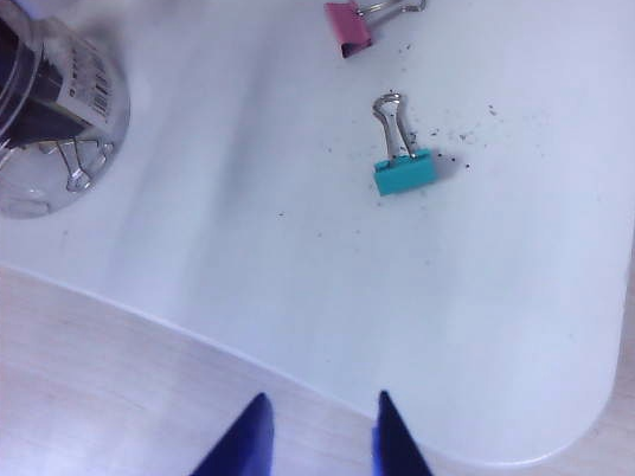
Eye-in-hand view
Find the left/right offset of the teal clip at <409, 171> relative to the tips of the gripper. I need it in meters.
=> right 0.020 meters
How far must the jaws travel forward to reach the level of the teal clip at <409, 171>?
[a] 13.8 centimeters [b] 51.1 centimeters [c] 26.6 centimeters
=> a
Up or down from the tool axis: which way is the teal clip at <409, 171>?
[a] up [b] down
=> b
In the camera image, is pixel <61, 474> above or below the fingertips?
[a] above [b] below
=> b
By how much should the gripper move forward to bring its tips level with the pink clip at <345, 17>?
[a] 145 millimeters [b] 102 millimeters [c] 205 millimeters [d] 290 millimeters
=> c
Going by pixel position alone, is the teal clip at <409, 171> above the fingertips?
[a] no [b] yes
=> b
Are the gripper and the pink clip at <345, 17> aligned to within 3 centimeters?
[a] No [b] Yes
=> b
